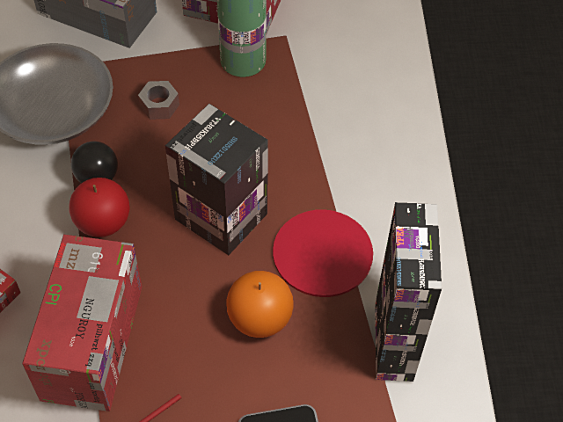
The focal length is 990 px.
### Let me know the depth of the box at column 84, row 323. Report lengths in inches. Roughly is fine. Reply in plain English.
In camera coordinates, the box at column 84, row 323 has a depth of 34 inches.

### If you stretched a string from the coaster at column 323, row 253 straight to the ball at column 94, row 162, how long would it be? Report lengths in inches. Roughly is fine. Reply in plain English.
The ball at column 94, row 162 lies at a distance from the coaster at column 323, row 253 of about 10 inches.

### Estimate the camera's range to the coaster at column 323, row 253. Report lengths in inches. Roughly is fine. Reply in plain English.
The scene depth at the coaster at column 323, row 253 is 40 inches.

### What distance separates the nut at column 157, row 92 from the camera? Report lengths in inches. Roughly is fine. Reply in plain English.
The camera sees the nut at column 157, row 92 at a depth of 44 inches.

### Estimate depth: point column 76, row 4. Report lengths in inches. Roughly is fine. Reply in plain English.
The camera's distance to point column 76, row 4 comes out to 45 inches.

